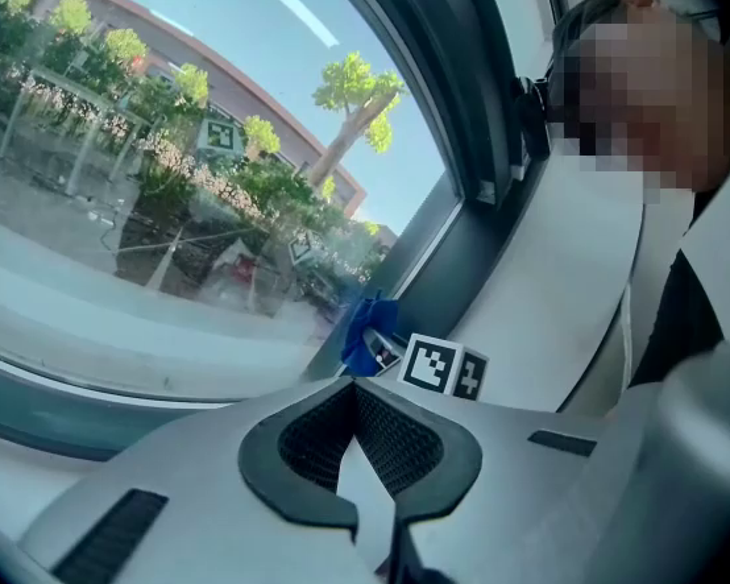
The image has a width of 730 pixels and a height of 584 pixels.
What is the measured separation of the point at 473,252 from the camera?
0.370 m

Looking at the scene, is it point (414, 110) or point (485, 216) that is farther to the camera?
point (485, 216)

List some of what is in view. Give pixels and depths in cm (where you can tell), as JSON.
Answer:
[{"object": "cloth", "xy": [357, 330], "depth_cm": 34.2}, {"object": "glass", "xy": [160, 182]}]

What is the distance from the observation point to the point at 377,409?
8.7cm

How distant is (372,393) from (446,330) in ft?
1.104

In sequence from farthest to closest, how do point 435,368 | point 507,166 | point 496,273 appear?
point 496,273 > point 507,166 > point 435,368

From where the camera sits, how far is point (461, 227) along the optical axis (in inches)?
15.18

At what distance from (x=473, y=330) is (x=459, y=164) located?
1.038 ft

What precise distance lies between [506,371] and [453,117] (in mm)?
438

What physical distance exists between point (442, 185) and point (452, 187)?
0.075 ft

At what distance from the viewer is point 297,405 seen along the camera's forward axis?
0.245 feet

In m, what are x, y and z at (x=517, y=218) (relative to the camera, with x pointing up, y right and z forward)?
(0.140, 0.301, 0.329)

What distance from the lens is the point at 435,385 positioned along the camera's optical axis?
0.200 m

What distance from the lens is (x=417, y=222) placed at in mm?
411

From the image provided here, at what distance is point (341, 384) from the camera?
99 millimetres

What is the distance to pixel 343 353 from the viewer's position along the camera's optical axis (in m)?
0.347

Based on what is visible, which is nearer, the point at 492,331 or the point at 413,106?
the point at 413,106

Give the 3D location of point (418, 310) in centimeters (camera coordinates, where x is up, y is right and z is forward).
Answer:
(-3.9, 11.1, 41.3)
